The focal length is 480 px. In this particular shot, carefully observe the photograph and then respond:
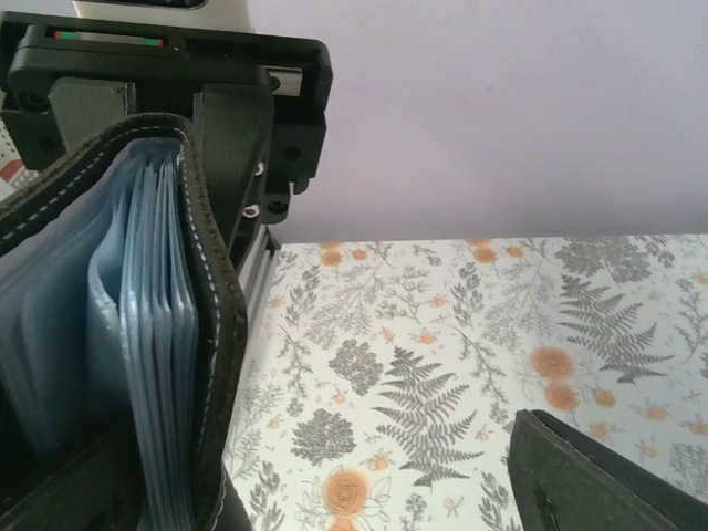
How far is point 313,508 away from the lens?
416 millimetres

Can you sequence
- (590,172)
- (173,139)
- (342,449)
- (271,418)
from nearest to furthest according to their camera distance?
(173,139) < (342,449) < (271,418) < (590,172)

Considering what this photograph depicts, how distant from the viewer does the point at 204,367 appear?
0.067 metres

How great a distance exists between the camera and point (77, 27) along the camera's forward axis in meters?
0.134

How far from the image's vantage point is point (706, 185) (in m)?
0.629

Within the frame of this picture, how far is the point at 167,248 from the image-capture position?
0.243 feet

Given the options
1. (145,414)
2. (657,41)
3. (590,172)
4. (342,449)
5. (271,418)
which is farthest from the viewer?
(590,172)

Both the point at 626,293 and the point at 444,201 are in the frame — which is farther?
the point at 444,201

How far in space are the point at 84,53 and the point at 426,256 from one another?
0.546 m

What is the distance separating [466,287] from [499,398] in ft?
0.513

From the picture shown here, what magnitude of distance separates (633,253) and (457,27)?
0.353 meters

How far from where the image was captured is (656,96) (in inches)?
21.94

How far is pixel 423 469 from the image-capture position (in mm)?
435

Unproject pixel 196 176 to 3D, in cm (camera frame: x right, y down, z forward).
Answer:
(-3.0, -1.7, 9.0)

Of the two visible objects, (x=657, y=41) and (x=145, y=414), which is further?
(x=657, y=41)

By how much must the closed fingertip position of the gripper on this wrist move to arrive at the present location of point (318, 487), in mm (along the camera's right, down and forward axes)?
(-29, 168, 335)

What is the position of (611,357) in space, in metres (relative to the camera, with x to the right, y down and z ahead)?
(0.266, 0.096, 0.506)

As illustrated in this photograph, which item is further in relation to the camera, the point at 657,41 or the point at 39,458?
the point at 657,41

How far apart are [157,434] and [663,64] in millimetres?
638

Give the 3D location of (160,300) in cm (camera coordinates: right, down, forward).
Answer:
(-2.8, 0.5, 6.6)

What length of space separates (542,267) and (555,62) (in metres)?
0.238

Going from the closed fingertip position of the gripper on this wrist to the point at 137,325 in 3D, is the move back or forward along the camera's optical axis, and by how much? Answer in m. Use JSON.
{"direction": "back", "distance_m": 0.032}

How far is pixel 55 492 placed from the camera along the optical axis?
0.207 ft

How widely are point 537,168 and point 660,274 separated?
192mm

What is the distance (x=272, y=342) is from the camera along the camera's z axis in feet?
1.831

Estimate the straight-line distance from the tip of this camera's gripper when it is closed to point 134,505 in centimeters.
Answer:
3.8

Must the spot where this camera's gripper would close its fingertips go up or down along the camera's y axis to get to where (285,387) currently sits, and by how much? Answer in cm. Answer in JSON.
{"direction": "down", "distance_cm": 9.8}
